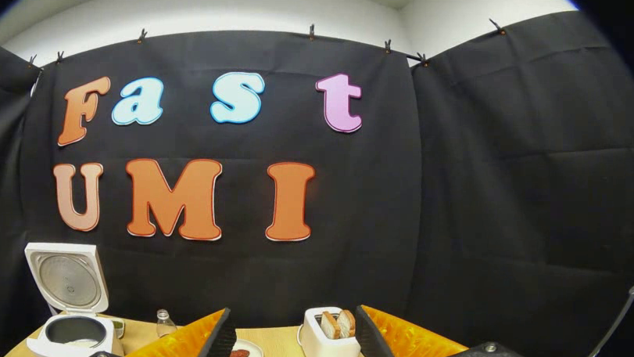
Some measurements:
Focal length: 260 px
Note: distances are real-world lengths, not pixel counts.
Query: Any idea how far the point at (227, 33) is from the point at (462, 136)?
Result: approximately 107.3 cm
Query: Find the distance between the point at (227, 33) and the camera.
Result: approximately 85.7 cm
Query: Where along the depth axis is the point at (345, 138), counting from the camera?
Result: approximately 94.8 cm
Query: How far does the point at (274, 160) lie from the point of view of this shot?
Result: approximately 86.9 cm
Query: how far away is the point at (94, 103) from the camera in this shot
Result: approximately 67.4 cm
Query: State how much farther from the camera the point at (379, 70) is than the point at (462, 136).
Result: approximately 17.7 cm
